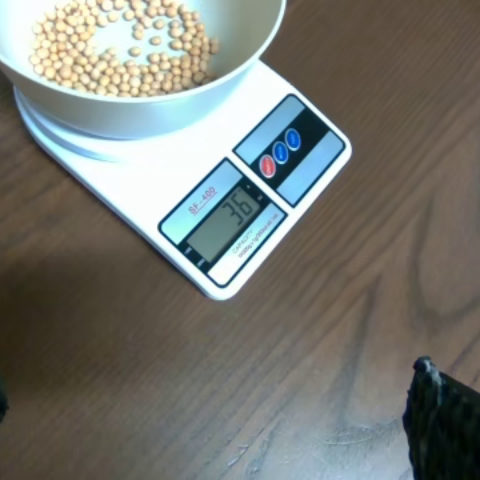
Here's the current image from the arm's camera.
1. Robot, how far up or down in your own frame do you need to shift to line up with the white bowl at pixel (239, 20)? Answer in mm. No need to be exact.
up by 76 mm
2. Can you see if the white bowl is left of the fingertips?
no
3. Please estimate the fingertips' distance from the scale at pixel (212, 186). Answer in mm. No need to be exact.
191 mm
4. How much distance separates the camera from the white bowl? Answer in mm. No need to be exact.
260 mm
